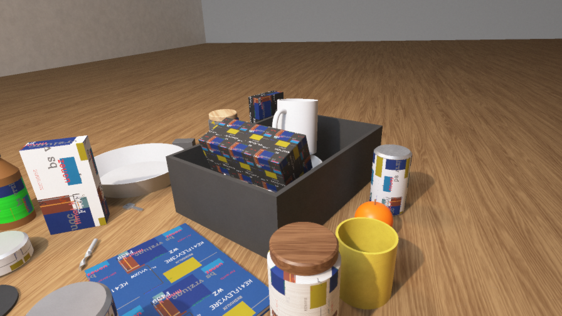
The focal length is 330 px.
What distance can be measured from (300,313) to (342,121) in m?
0.530

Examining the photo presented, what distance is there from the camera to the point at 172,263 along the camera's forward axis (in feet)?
1.635

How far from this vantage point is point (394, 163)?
0.563 meters

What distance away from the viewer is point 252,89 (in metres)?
1.724

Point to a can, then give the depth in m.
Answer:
[391,177], 0.574 m

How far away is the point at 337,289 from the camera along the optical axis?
329 millimetres

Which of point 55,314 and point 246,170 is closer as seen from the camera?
point 55,314

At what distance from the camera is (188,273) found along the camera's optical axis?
476 millimetres

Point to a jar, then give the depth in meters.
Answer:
(303, 271), 0.301 meters

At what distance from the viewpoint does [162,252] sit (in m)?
0.521

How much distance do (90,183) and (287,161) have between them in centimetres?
35.6

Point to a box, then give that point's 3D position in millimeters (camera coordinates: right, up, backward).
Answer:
(256, 153), at (-39, 8, -527)

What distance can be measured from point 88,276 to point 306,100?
0.510 metres

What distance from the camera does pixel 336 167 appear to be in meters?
0.584

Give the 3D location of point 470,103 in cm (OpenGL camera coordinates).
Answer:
(77.2, 22.1, -133.0)

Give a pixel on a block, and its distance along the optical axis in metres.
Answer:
(184, 142), 0.939 metres

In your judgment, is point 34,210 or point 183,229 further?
point 34,210

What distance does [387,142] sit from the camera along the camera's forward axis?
0.959 meters

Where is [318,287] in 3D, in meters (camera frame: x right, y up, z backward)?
(0.035, -0.122, -0.307)

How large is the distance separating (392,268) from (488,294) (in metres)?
0.148

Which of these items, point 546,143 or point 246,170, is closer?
point 246,170
